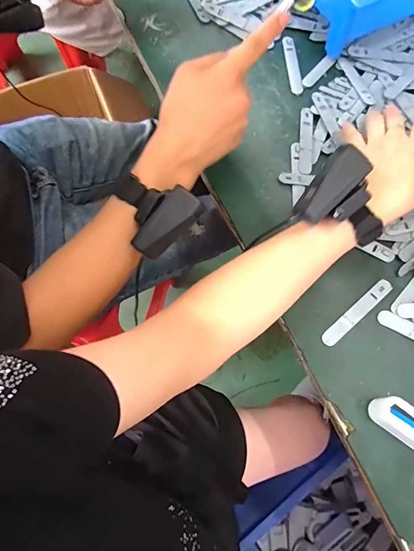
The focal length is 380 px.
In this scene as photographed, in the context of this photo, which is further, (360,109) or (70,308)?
(360,109)

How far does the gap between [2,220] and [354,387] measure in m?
0.454

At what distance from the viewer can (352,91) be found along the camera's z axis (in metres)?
0.478

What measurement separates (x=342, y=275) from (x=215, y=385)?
0.754 metres

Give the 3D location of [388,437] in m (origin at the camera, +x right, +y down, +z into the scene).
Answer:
(0.176, 0.158, 0.369)

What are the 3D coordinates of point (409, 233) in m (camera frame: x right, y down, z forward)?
(0.223, -0.047, 0.417)

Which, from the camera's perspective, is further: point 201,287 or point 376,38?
point 376,38

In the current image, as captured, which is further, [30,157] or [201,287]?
[30,157]

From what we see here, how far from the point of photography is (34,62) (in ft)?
4.939

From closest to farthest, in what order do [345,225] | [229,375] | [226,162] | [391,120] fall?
[345,225], [391,120], [226,162], [229,375]

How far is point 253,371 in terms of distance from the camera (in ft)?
3.630

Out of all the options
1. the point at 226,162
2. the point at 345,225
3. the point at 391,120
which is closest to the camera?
the point at 345,225

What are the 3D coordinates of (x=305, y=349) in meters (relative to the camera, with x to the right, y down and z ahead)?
(0.100, 0.075, 0.385)

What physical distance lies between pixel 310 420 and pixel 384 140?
439mm

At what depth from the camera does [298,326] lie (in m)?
0.392

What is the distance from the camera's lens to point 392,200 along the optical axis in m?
0.342

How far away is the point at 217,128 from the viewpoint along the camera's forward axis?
36.7 cm

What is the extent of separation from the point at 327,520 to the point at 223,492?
20.63 inches

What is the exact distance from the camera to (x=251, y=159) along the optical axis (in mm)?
460

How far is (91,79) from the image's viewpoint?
1107 mm

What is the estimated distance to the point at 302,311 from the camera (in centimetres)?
39.8

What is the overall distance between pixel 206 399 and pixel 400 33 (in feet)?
1.889

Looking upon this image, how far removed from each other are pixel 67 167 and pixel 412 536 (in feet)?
2.225
